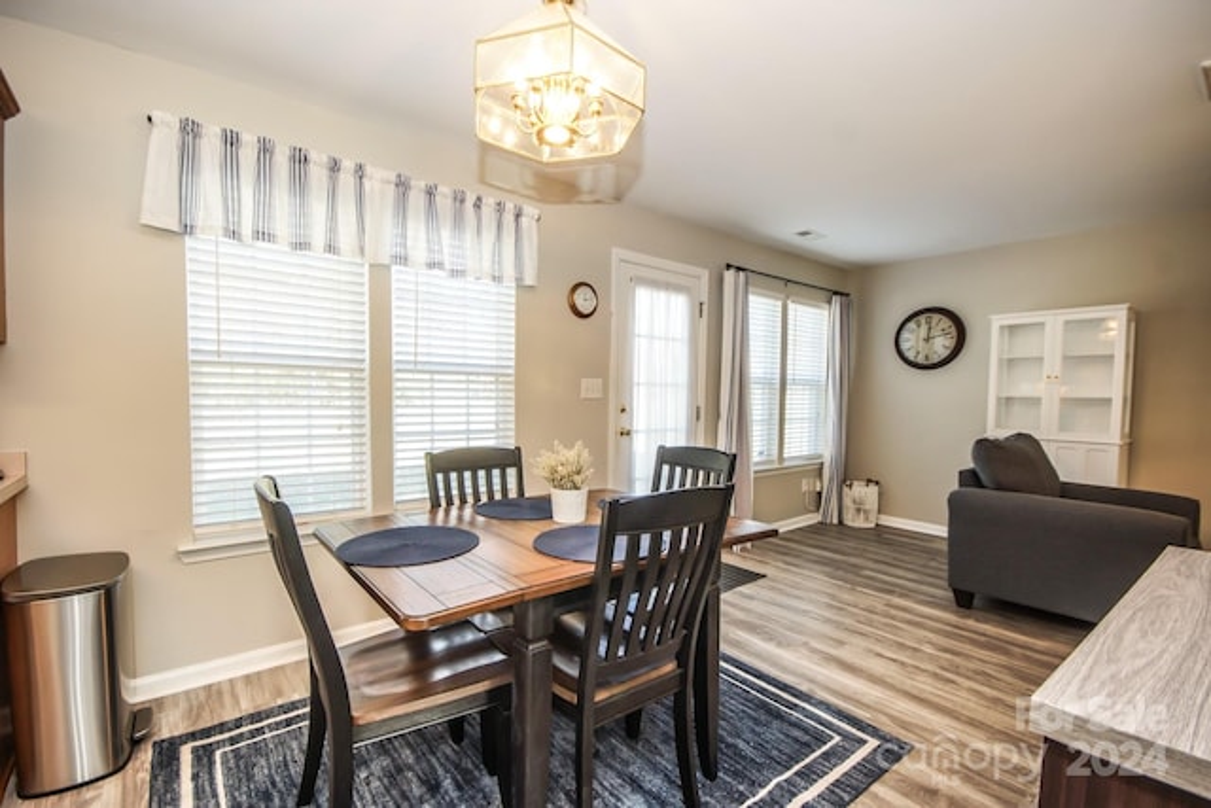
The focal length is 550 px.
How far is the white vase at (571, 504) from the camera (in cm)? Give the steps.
Edges: (550, 505), (587, 505)
Real size ≈ 13.3 cm
Size in pixels = 587 - 550 = 37 px
Distance from the camera = focal length · real size / size in pixels = 550 · 13.3 / 37 = 197.7 cm
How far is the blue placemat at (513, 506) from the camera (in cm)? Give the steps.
Edges: (475, 511), (551, 507)
Real size ≈ 30.1 cm
Size in pixels = √((551 - 475)² + (511 - 507)²) = 76 px
Distance from the camera = focal length · real size / size in pixels = 550 · 30.1 / 76 = 217.8 cm
